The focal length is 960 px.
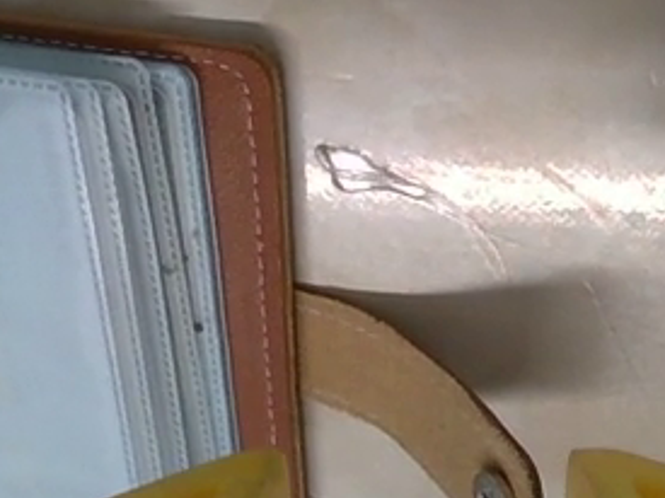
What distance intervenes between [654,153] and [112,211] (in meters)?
0.078

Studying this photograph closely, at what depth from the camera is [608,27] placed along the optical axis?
0.377 feet

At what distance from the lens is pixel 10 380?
17.1 cm

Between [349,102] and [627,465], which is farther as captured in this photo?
[349,102]

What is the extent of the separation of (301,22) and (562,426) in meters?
0.074

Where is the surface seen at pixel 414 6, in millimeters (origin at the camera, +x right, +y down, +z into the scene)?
(11, -32, 123)

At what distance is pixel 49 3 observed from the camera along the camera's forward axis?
0.146 m

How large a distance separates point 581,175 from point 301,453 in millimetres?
76

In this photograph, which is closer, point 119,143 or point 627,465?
point 627,465

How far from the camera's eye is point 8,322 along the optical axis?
6.45 inches

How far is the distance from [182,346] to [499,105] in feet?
0.219

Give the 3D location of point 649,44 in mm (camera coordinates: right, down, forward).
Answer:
(40, -25, 114)

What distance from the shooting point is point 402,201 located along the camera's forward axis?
0.140 meters

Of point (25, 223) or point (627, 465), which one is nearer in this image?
point (627, 465)

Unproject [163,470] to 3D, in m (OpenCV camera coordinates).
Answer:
(-0.028, 0.037, 0.172)

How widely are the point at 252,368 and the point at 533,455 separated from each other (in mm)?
48

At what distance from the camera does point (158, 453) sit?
17.0 cm

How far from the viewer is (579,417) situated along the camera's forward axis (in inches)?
5.83

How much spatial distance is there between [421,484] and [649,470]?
0.289 feet

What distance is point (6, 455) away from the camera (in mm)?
182

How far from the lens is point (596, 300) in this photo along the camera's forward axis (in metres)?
0.136
